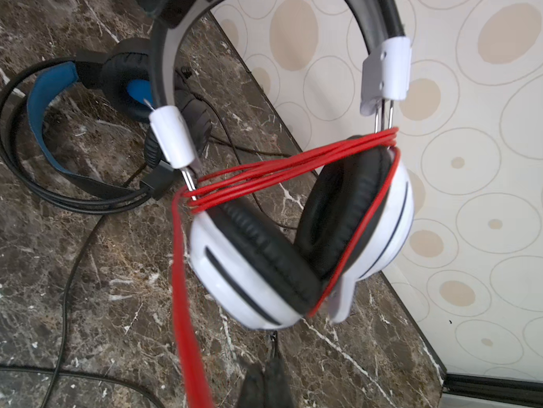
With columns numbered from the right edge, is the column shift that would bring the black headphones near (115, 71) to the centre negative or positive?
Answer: negative
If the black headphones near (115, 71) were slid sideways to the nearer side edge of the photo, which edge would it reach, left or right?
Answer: left
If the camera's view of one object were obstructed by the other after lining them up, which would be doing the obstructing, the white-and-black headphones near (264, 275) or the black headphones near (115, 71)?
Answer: the white-and-black headphones
